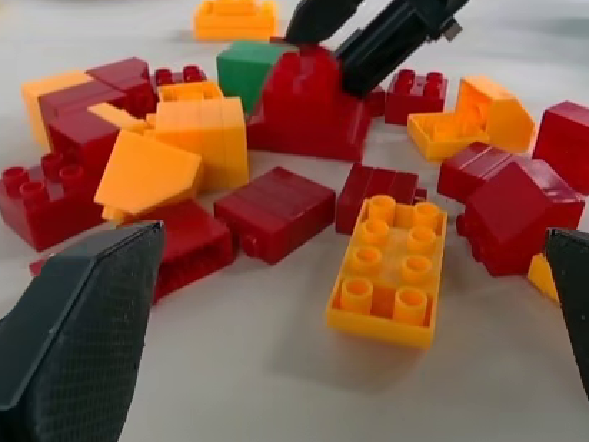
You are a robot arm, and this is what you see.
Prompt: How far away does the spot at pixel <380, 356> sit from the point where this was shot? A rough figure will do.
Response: 7 inches

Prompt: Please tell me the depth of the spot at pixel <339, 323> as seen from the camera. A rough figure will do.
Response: 7 inches

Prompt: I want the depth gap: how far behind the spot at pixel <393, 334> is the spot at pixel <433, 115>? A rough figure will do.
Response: 5 inches

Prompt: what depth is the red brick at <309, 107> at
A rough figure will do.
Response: 11 inches

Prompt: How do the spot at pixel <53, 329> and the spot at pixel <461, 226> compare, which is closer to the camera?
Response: the spot at pixel <53, 329>

